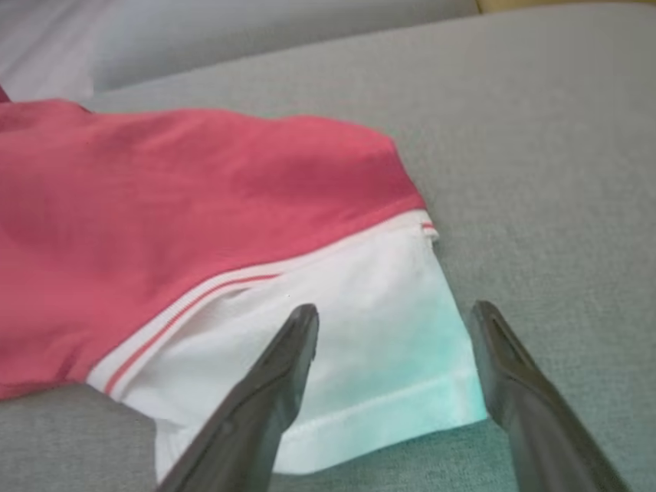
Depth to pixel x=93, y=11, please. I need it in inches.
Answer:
78.9 inches
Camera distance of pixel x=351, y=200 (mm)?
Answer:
188 millimeters
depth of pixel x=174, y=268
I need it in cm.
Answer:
17.9 centimeters
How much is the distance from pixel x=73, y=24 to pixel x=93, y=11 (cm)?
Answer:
12.8 centimeters
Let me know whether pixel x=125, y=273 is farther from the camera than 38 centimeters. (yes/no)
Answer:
no
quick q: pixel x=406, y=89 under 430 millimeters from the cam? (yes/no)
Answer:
yes
